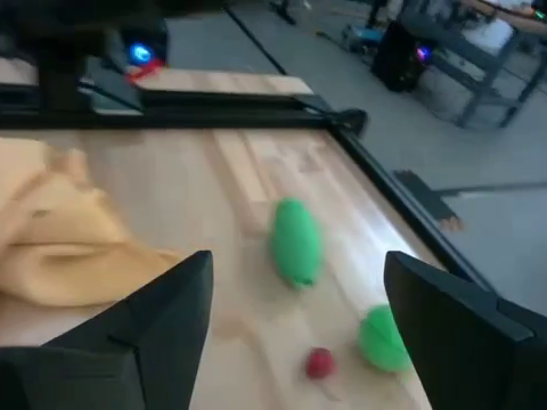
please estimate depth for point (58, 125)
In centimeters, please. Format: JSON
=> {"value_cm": 42.0}
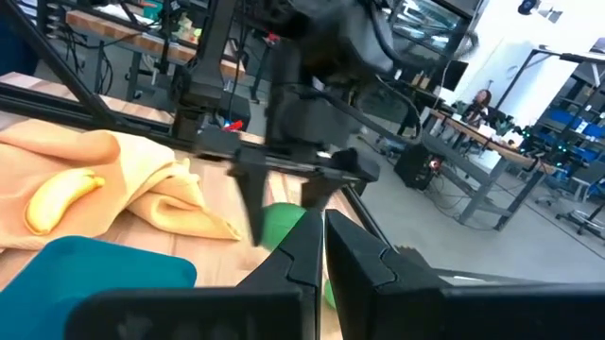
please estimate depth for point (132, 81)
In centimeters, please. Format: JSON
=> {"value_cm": 266.0}
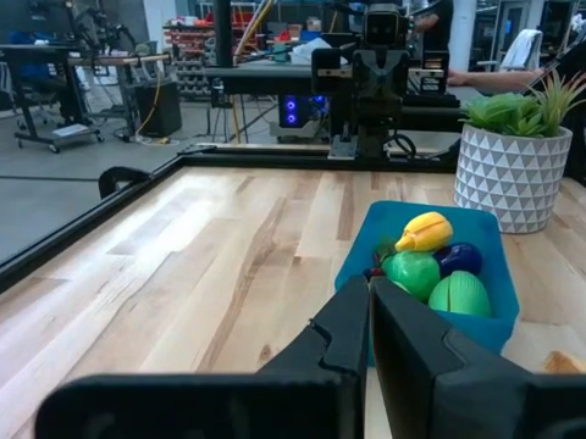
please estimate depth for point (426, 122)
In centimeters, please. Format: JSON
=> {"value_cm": 75.0}
